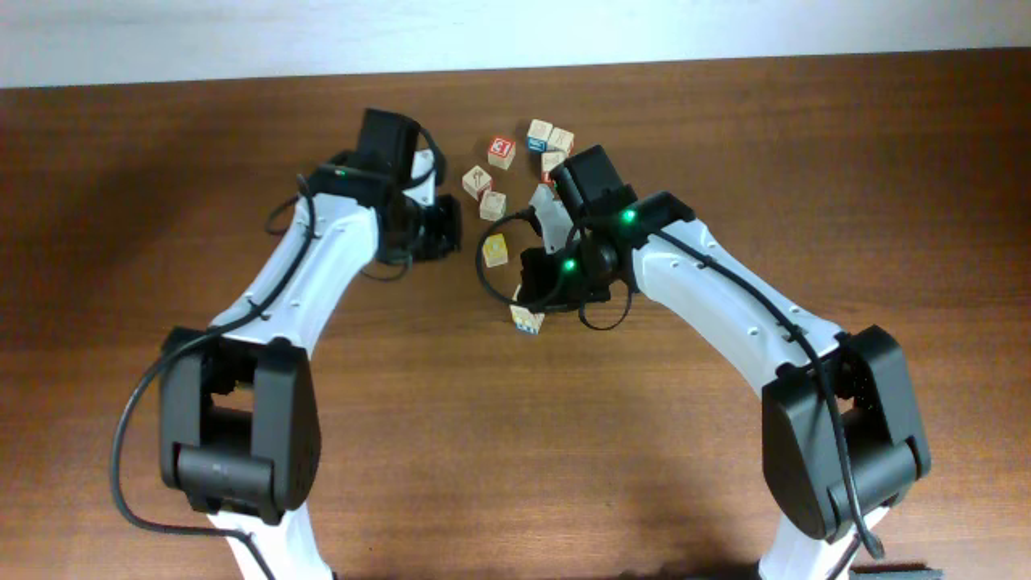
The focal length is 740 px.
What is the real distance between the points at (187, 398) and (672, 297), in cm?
36.5
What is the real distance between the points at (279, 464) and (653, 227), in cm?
34.4
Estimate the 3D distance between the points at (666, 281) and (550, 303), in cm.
19.6
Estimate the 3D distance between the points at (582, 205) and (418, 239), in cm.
18.5
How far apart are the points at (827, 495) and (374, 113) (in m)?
0.507
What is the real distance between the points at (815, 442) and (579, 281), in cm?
32.6
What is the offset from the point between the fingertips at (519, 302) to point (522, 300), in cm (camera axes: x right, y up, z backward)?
0.4, 0.2, 1.5
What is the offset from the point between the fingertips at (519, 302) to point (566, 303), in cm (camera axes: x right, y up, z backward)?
4.9, 0.0, 9.2
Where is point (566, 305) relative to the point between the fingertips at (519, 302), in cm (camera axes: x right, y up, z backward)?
4.9, -0.2, 9.3
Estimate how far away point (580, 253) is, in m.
0.747
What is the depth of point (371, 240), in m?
0.628
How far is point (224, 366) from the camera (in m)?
0.511
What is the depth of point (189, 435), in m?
0.488
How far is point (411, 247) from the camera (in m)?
0.786
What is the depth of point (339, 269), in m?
0.581
